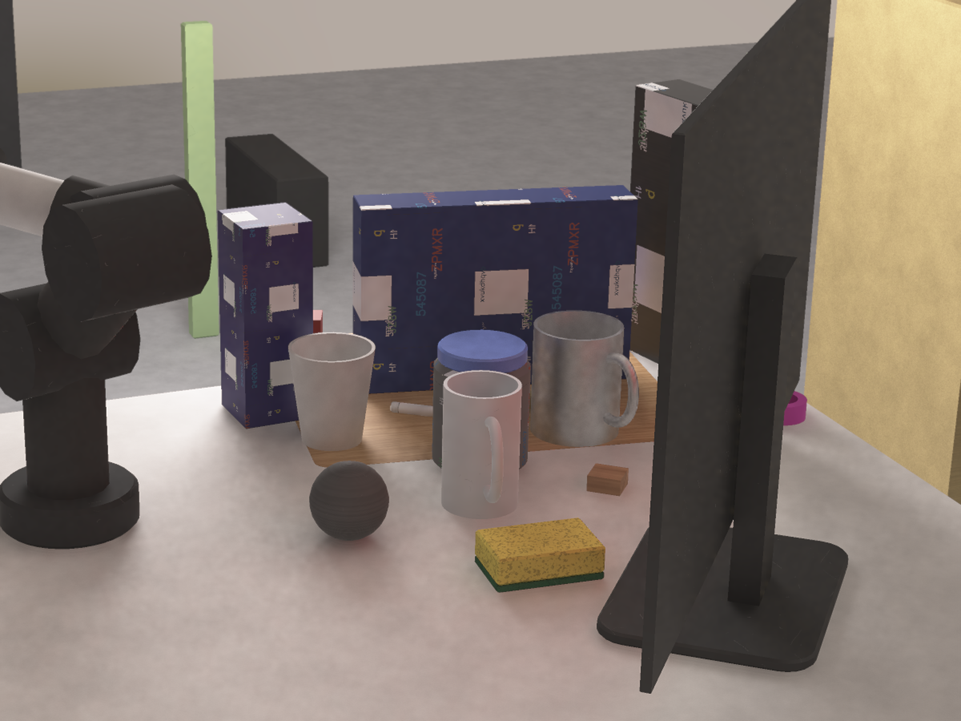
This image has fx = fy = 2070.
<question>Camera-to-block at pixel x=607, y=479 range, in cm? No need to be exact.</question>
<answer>183 cm.</answer>
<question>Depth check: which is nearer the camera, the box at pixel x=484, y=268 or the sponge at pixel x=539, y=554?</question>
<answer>The sponge.</answer>
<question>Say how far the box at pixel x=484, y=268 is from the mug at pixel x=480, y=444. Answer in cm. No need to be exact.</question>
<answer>31 cm.</answer>
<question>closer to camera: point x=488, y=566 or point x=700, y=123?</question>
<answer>Point x=700, y=123.</answer>
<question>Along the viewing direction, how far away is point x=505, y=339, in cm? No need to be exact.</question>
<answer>187 cm.</answer>
